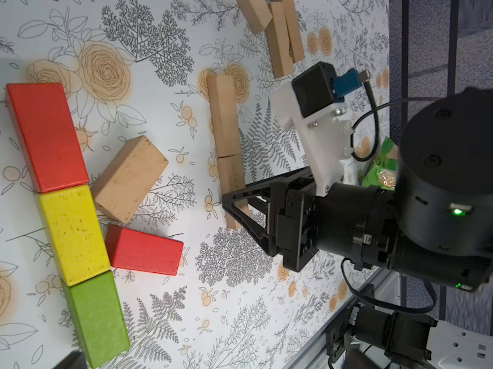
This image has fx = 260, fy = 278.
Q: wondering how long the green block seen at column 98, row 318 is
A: Measured end to end, the green block seen at column 98, row 318 is approximately 60 millimeters.
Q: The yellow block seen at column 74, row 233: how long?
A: The overall length of the yellow block seen at column 74, row 233 works out to 58 millimeters.
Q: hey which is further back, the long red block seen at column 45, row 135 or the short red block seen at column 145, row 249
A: Given the long red block seen at column 45, row 135 and the short red block seen at column 145, row 249, the farther one from the lens is the short red block.
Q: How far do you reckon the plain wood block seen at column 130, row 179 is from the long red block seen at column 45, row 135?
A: The vector from the plain wood block seen at column 130, row 179 to the long red block seen at column 45, row 135 has a length of 58 millimeters.
